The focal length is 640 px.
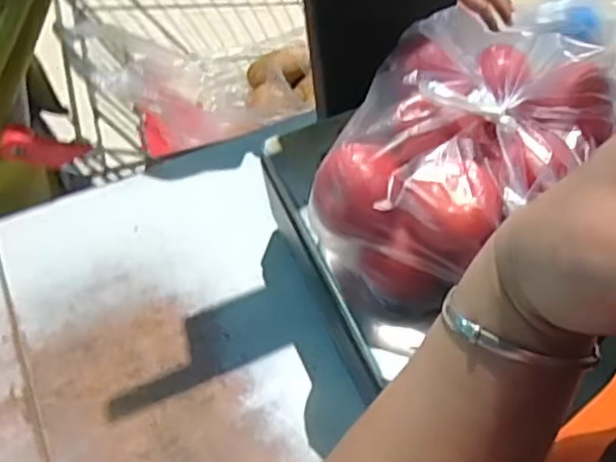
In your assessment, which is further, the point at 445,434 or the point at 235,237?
the point at 235,237

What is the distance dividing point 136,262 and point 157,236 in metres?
0.041

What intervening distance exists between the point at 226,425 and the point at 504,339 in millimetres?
514

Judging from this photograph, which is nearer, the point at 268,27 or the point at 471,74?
the point at 471,74

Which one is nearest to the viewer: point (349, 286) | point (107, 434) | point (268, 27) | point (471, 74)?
point (471, 74)

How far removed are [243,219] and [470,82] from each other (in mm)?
391

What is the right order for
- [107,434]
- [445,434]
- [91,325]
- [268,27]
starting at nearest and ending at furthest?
[445,434], [107,434], [91,325], [268,27]

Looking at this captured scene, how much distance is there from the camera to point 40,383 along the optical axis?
2.360ft

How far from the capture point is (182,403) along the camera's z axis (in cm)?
68.6

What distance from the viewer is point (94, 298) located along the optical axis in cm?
76.5

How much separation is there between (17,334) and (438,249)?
491 mm

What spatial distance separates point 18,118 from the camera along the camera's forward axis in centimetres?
83.2

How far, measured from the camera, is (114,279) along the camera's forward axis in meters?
0.772

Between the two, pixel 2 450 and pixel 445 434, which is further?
pixel 2 450

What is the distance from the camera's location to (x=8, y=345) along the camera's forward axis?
2.451ft

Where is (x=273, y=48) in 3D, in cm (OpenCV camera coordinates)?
(-5.5, -34.7, 123.1)

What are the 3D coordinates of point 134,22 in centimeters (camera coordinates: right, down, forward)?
(-28.2, -35.9, 116.2)

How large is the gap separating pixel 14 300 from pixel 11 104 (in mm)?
229

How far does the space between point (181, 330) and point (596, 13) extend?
0.633 meters

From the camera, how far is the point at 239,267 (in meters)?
0.774

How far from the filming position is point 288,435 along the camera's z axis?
0.656 m

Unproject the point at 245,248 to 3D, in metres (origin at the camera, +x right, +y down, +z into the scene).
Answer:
(-0.067, 0.019, 0.789)

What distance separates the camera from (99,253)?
798mm
